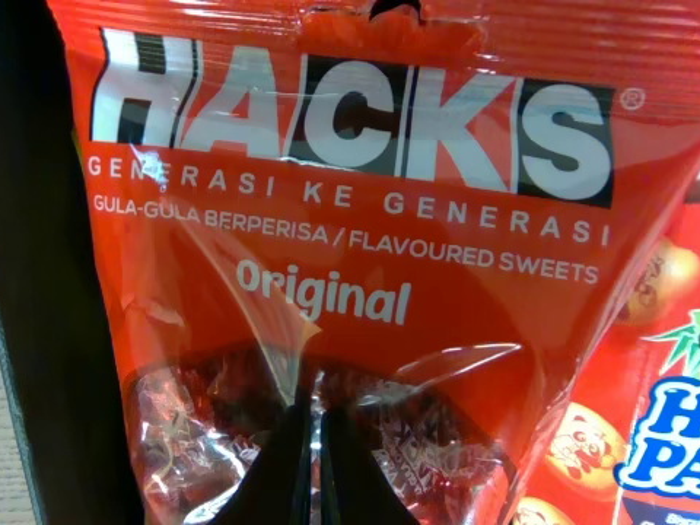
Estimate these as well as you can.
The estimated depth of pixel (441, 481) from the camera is 3.5 in.
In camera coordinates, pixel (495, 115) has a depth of 3.1 in.
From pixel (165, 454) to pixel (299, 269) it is 1.8 in.
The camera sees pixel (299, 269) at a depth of 3.1 in.
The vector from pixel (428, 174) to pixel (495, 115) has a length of 0.6 in.
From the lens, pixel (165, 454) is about 3.4 in away.
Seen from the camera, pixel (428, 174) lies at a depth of 3.0 in.
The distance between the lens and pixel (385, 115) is 3.0 in.
